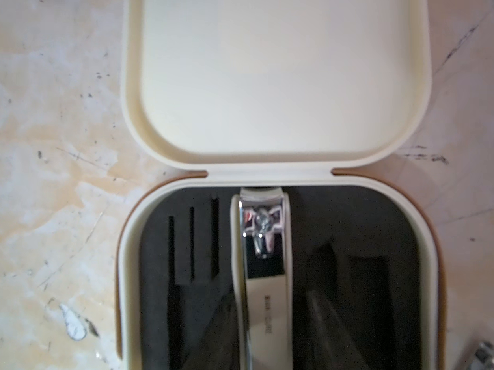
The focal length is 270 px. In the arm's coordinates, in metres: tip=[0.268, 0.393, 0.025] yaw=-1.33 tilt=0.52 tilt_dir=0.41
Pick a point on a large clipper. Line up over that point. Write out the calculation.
Large clipper: pixel (265, 323)
Where the gripper would land: (270, 318)
Error right in the picture ≈ -0.002 m
Error up in the picture ≈ 0.000 m
Picture right, in the arm's axes = (cos(yaw), sin(yaw)) = (cos(-1.33), sin(-1.33)) = (0.238, -0.971)
Picture up, in the arm's axes = (-sin(yaw), cos(yaw)) = (0.971, 0.238)
Move = error right × picture right + error up × picture up = -0.002 × (0.238, -0.971) + 0.000 × (0.971, 0.238) = (0.000, 0.002) m
Goal = tip + move = (0.268, 0.393) + (0.000, 0.002) = (0.268, 0.395) m
Length of the move = √(0.000² + 0.002²) = 0.002 m
Lined up to begin with (within 0.02 m)? 0.002 < 0.02, so yes
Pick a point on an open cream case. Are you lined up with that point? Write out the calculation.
Open cream case: pixel (131, 261)
Where the gripper would land: (270, 318)
Error right in the picture ≈ -0.055 m
Error up in the picture ≈ 0.017 m
Picture right, in the arm's axes = (cos(yaw), sin(yaw)) = (cos(-1.33), sin(-1.33)) = (0.238, -0.971)
Picture up, in the arm's axes = (-sin(yaw), cos(yaw)) = (0.971, 0.238)
Move = error right × picture right + error up × picture up = -0.055 × (0.238, -0.971) + 0.017 × (0.971, 0.238) = (0.003, 0.057) m
Goal = tip + move = (0.268, 0.393) + (0.003, 0.057) = (0.271, 0.450) m
Length of the move = √(0.003² + 0.057²) = 0.057 m
Lined up (within 0.02 m)? 0.057 ≥ 0.02, so no
